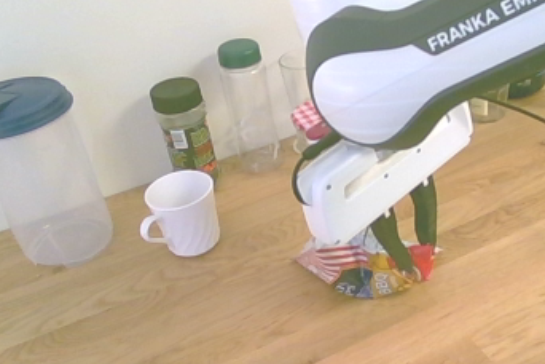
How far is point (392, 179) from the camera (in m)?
0.587
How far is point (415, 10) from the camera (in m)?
0.354
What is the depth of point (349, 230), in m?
0.570
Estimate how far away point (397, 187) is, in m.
0.594
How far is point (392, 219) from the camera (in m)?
0.615
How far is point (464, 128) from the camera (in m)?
0.631
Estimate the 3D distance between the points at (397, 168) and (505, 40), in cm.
26.4
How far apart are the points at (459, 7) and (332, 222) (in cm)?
26.3
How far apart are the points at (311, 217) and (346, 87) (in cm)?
19.7
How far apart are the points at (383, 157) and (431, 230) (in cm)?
12.4
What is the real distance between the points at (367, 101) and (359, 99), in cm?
0.5
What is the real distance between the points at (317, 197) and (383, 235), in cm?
10.9
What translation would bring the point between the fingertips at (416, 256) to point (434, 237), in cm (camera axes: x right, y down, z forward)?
1.8, -2.1, -0.9
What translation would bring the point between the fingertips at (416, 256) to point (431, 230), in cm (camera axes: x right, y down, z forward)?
1.4, -2.8, -1.4
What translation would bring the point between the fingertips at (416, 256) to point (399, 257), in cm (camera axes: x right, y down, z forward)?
-2.1, -0.1, -3.6
